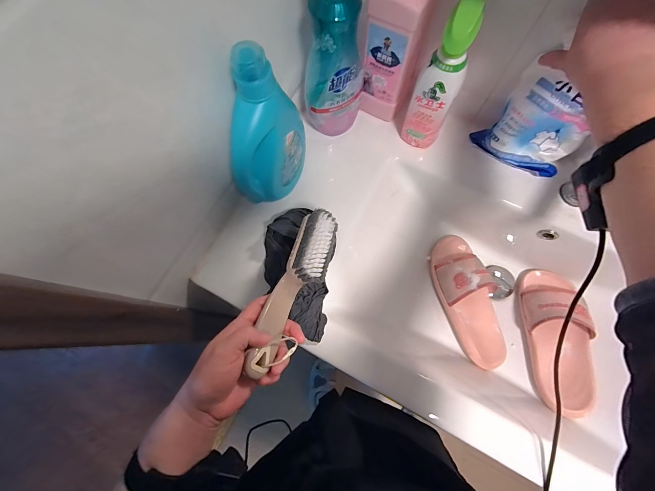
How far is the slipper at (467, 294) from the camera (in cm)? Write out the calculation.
Edge pixels: (442, 237), (500, 365)
True size across the line of sight ≈ 27.0 cm
Size in pixels = √((500 - 442)² + (365 - 237)²) = 141 px
Focal length ≈ 290 px
Distance = focal length × true size / size in pixels = 290 × 27.0 / 141 = 55.5 cm
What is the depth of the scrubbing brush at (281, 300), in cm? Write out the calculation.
Edge pixels: (330, 212), (253, 379)
True size across the line of sight ≈ 21.5 cm
Size in pixels = √((330 - 253)² + (379 - 212)²) = 184 px
Distance = focal length × true size / size in pixels = 290 × 21.5 / 184 = 33.9 cm
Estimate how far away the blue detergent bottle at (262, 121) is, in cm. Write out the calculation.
Edge pixels: (257, 43), (256, 203)
True size across the line of sight ≈ 22.3 cm
Size in pixels = √((257 - 256)² + (203 - 43)²) = 160 px
Distance = focal length × true size / size in pixels = 290 × 22.3 / 160 = 40.4 cm
